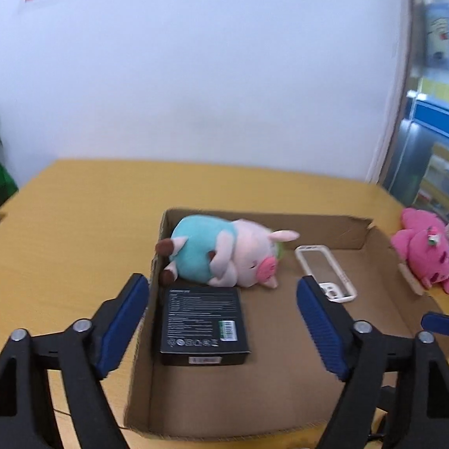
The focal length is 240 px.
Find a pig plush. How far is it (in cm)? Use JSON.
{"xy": [215, 251], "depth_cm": 32.5}
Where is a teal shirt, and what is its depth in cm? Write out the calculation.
Location: (201, 230)
Edge pixels: (179, 276), (215, 217)
Apparent size = √((215 - 179)² + (276 - 217)²) = 69 px
Actual size ≈ 9.9 cm
Depth = focal length · actual size / apparent size = 240 · 9.9 / 69 = 34.4 cm
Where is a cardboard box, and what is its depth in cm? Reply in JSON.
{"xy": [282, 389], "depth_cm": 22.6}
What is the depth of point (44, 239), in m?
0.391
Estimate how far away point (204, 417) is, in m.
0.191
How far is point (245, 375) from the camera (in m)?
0.242
